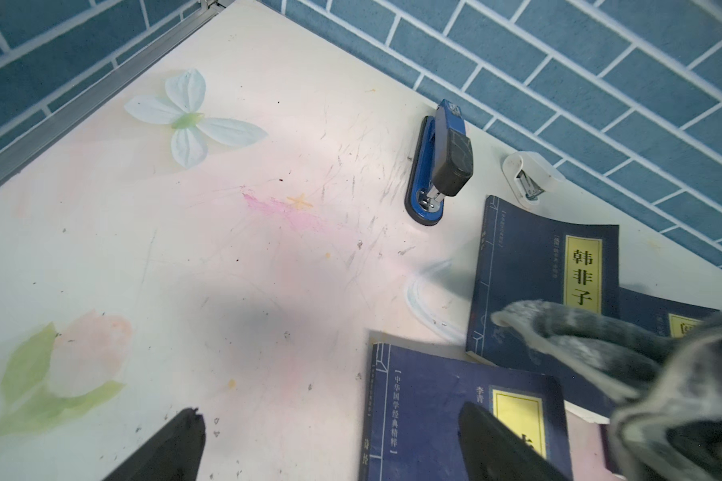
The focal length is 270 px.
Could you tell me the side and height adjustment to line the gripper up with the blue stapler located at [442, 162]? Roughly 99 millimeters right and 50 millimeters up.
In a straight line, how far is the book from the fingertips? It's 271 millimeters.
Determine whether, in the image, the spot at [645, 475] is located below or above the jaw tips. The spot at [645, 475] appears below the jaw tips in the image.
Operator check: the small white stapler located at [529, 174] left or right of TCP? Right.
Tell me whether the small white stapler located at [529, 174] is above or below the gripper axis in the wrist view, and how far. Around 25 millimeters up, I think.
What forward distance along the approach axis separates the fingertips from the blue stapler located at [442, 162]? 186 millimeters from the fingertips.
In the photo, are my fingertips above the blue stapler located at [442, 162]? No.
